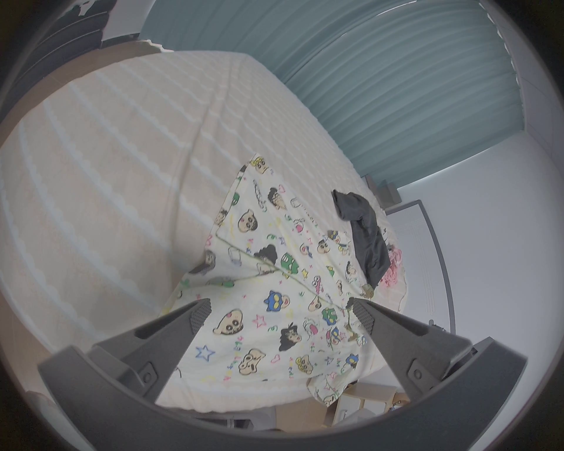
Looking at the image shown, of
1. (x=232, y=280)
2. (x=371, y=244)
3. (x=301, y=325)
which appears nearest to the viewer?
(x=232, y=280)

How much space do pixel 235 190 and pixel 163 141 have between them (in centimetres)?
16.7

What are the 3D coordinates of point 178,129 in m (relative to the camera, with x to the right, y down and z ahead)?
(-0.204, -0.191, 0.234)

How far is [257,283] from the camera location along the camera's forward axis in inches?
9.69

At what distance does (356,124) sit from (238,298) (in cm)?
158.3

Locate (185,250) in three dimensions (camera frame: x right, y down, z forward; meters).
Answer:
(-0.136, 0.035, 0.192)

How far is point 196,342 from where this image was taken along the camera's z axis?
0.497 feet

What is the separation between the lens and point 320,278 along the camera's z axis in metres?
0.37

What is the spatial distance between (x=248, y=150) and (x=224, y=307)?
34.3 centimetres

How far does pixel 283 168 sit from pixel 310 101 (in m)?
1.13

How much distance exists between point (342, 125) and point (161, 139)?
57.88 inches

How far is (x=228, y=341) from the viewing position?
0.593ft

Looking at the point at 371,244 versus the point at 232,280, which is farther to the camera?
the point at 371,244

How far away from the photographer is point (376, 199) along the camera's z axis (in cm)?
137.8

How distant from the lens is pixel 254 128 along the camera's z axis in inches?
15.91

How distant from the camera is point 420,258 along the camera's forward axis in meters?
1.03

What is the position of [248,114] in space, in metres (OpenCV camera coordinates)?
(-0.103, -0.353, 0.410)

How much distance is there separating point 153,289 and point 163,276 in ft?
0.07

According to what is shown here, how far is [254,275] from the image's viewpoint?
249 millimetres

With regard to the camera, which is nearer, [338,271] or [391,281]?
[338,271]

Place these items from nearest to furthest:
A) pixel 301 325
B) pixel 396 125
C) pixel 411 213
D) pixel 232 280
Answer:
pixel 232 280
pixel 301 325
pixel 396 125
pixel 411 213

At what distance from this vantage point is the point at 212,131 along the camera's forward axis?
0.29 meters

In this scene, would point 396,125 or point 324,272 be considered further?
point 396,125
